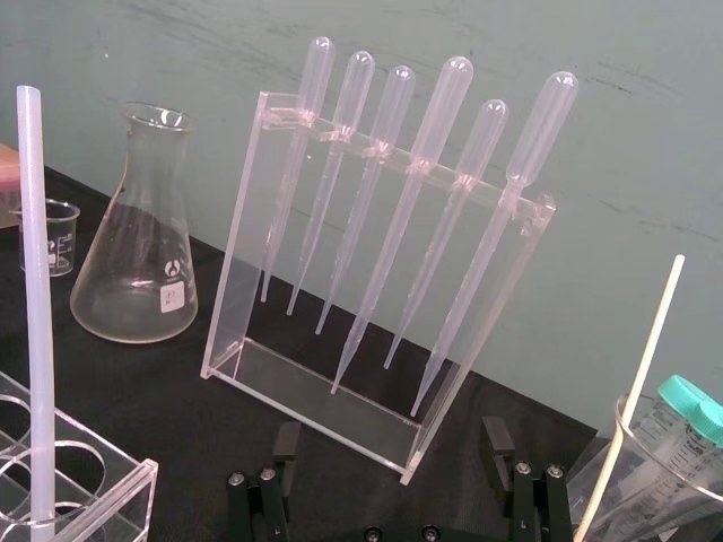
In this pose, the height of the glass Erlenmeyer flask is 151 mm.
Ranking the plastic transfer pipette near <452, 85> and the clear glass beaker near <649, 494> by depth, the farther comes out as the clear glass beaker.
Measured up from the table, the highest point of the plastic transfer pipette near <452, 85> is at 232 mm.
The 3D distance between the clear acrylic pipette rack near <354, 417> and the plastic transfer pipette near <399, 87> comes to 218 mm.
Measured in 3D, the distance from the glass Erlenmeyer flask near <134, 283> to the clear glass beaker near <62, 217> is 111 mm.
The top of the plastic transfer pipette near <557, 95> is 240 mm above the table.
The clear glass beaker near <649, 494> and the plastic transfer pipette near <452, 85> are 229 mm apart.
